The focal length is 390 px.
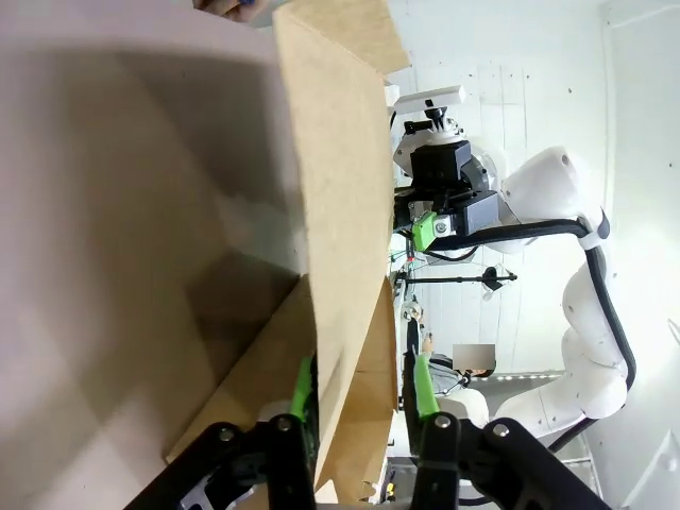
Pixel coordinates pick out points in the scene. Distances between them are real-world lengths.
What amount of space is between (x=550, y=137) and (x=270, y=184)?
313.2cm

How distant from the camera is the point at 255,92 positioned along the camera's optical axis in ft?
0.943

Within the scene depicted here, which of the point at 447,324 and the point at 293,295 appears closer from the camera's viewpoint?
the point at 293,295

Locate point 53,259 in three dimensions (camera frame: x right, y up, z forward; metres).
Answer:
(-0.114, 0.000, 0.123)

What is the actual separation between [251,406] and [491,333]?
12.146 feet

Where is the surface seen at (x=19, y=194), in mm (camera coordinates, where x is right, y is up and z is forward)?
(-118, 24, 105)

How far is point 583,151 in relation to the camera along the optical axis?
2684 mm

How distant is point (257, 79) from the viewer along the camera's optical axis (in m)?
0.290

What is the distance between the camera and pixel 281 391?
0.213 m

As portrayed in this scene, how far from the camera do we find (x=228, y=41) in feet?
0.800

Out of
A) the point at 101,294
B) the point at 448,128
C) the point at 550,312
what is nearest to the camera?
the point at 101,294

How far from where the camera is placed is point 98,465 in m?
0.133

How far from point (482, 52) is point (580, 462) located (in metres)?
4.275

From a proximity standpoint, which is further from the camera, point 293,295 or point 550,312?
point 550,312

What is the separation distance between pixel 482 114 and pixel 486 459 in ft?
10.300

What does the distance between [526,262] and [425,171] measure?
314.6cm

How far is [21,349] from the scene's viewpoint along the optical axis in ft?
0.344

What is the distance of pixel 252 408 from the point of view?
0.666 feet

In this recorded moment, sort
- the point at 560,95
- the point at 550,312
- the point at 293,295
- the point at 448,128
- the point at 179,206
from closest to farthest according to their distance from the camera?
the point at 179,206 < the point at 293,295 < the point at 448,128 < the point at 560,95 < the point at 550,312

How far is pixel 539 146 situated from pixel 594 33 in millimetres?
1115

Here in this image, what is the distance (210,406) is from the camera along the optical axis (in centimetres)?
21.4

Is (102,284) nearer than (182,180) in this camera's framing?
Yes

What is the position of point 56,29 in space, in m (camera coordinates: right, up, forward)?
(-0.118, 0.096, 0.107)
